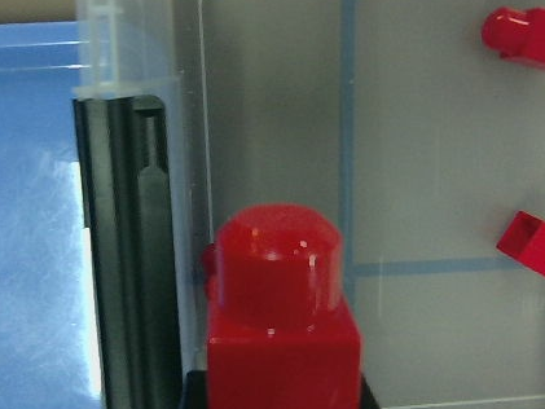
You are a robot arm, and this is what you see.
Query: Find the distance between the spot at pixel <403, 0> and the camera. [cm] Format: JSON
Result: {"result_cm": 39.3}
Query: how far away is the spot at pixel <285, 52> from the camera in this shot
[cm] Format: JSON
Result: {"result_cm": 39.1}
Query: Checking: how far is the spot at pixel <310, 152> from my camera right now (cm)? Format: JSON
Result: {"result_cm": 40.5}
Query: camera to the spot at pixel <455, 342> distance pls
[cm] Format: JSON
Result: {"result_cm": 44.3}
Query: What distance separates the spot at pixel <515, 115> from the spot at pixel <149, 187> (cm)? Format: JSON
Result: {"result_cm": 28.4}
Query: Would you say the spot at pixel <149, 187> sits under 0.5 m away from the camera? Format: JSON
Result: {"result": true}
